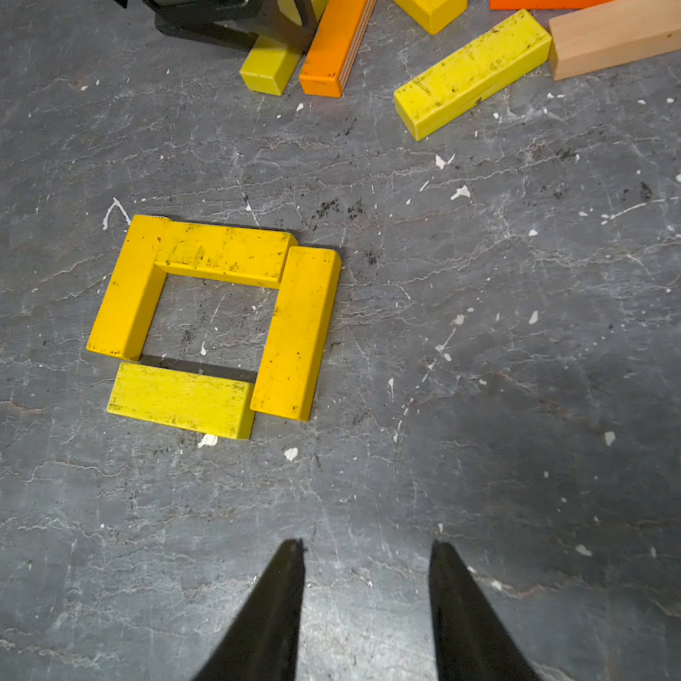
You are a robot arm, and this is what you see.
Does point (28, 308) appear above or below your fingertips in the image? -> above
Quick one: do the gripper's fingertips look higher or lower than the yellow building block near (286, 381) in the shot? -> lower
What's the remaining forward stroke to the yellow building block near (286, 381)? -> 4.2in
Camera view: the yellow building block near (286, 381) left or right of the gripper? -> left
